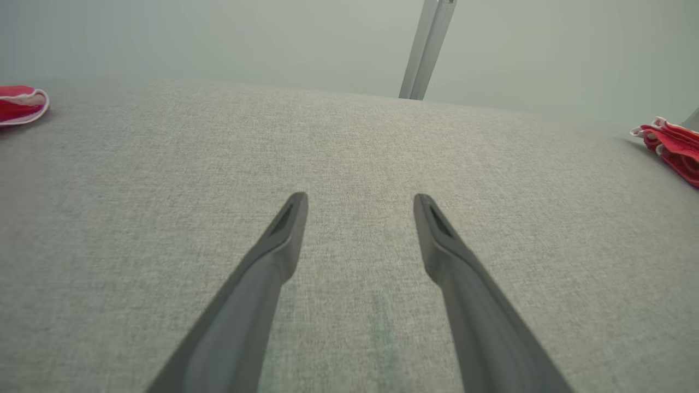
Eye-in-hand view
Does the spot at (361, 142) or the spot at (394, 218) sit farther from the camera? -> The spot at (361, 142).
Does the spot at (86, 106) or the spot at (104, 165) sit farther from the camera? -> The spot at (86, 106).
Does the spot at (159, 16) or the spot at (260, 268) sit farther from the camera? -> The spot at (159, 16).
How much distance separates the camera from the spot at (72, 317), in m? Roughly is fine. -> 0.11 m.
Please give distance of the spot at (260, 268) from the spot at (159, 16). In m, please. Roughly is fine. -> 0.66 m.
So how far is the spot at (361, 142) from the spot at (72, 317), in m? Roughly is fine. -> 0.22 m.
